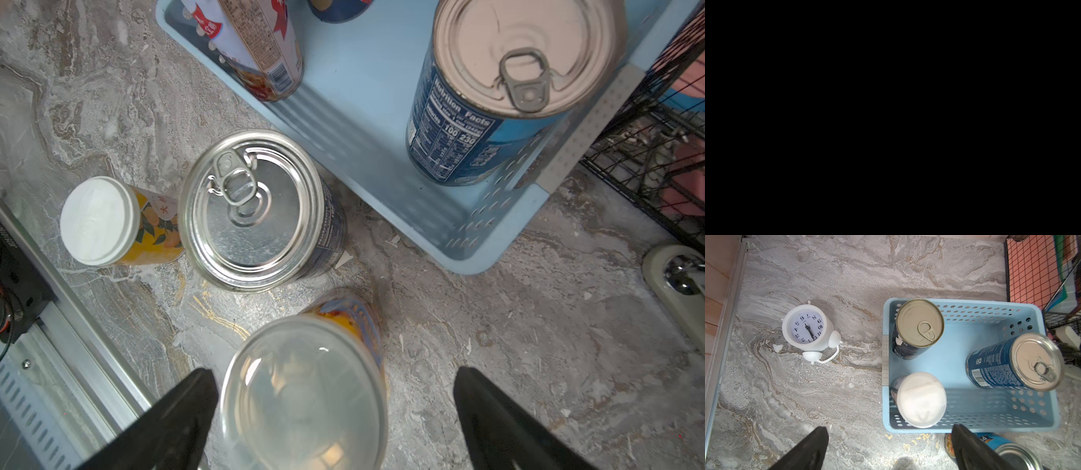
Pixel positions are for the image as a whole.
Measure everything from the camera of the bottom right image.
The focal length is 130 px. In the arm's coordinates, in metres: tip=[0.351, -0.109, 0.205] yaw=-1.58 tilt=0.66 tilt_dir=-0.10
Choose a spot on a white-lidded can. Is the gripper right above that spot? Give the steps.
White-lidded can: at (922, 400)
Going straight down, the gripper lands at: (884, 404)
Gap right in the picture ≈ 0.046 m
Gap up in the picture ≈ 0.010 m
Picture right, in the arm's axes = (cos(yaw), sin(yaw)) = (cos(-1.58), sin(-1.58)) = (-0.009, -1.000)
Picture up, in the arm's axes = (-sin(yaw), cos(yaw)) = (1.000, -0.009)
Move = gap right * picture right + gap up * picture up = 0.046 * (-0.009, -1.000) + 0.010 * (1.000, -0.009) = (0.010, -0.046) m
Target = tip + move = (0.351, -0.109) + (0.010, -0.046) = (0.361, -0.155) m
Length of the move = sqrt(0.010^2 + (-0.046)^2) = 0.047 m
Lined up (within 0.02 m)? 0.047 >= 0.02, so no
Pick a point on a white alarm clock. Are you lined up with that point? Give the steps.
White alarm clock: at (807, 330)
Going straight down, the gripper lands at: (884, 404)
Gap right in the picture ≈ -0.158 m
Gap up in the picture ≈ 0.130 m
Picture right, in the arm's axes = (cos(yaw), sin(yaw)) = (cos(-1.58), sin(-1.58)) = (-0.009, -1.000)
Picture up, in the arm's axes = (-sin(yaw), cos(yaw)) = (1.000, -0.009)
Move = gap right * picture right + gap up * picture up = -0.158 * (-0.009, -1.000) + 0.130 * (1.000, -0.009) = (0.131, 0.157) m
Target = tip + move = (0.351, -0.109) + (0.131, 0.157) = (0.482, 0.048) m
Length of the move = sqrt(0.131^2 + 0.157^2) = 0.204 m
Lined up (within 0.02 m)? 0.204 >= 0.02, so no
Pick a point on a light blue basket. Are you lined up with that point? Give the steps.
Light blue basket: at (989, 410)
Going straight down, the gripper lands at: (884, 404)
Gap right in the picture ≈ 0.235 m
Gap up in the picture ≈ -0.025 m
Picture right, in the arm's axes = (cos(yaw), sin(yaw)) = (cos(-1.58), sin(-1.58)) = (-0.009, -1.000)
Picture up, in the arm's axes = (-sin(yaw), cos(yaw)) = (1.000, -0.009)
Move = gap right * picture right + gap up * picture up = 0.235 * (-0.009, -1.000) + (-0.025) * (1.000, -0.009) = (-0.027, -0.235) m
Target = tip + move = (0.351, -0.109) + (-0.027, -0.235) = (0.324, -0.344) m
Length of the move = sqrt((-0.027)^2 + (-0.235)^2) = 0.237 m
Lined up (within 0.02 m)? 0.237 >= 0.02, so no
